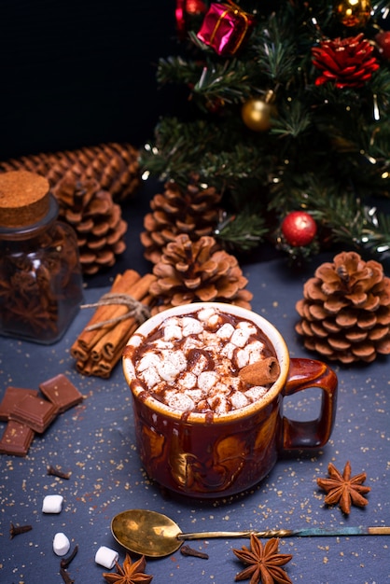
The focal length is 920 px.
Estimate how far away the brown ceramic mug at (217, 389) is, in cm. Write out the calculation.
Edges: (125, 379), (337, 379)
Physical size: about 11.1 cm
Size in the image = 337 - 125 = 212 px
Distance = focal length * physical size / size in the image = 920 * 11.1 / 212 = 48.2 cm
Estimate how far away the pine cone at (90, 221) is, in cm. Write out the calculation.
Edges: (67, 178), (103, 269)
Physical size: about 6.8 cm
Size in the image = sqrt((103 - 67)^2 + (269 - 178)^2) = 98 px
Distance = focal length * physical size / size in the image = 920 * 6.8 / 98 = 63.8 cm
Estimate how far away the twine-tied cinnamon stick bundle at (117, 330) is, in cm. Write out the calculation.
Edges: (146, 274), (81, 373)
Physical size: about 7.4 cm
Size in the image = sqrt((146 - 81)^2 + (373 - 274)^2) = 118 px
Distance = focal length * physical size / size in the image = 920 * 7.4 / 118 = 57.7 cm
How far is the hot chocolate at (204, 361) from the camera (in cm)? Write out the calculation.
Edges: (131, 361), (276, 361)
Physical size: about 7.7 cm
Size in the image = 276 - 131 = 145 px
Distance = focal length * physical size / size in the image = 920 * 7.7 / 145 = 48.9 cm
